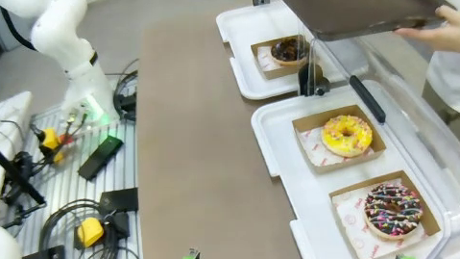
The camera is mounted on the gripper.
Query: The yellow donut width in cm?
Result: approx. 9.4 cm
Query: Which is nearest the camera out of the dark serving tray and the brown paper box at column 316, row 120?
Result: the dark serving tray
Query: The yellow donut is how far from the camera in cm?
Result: approx. 65.4 cm
